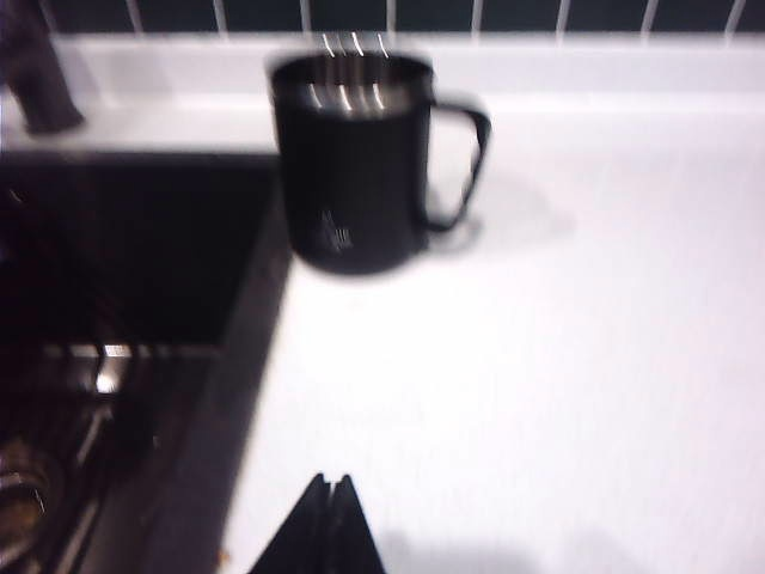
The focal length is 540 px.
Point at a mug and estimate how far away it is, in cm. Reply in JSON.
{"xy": [353, 162], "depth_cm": 26.3}
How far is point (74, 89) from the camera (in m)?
0.519
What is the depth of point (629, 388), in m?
0.250
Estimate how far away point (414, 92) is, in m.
0.252
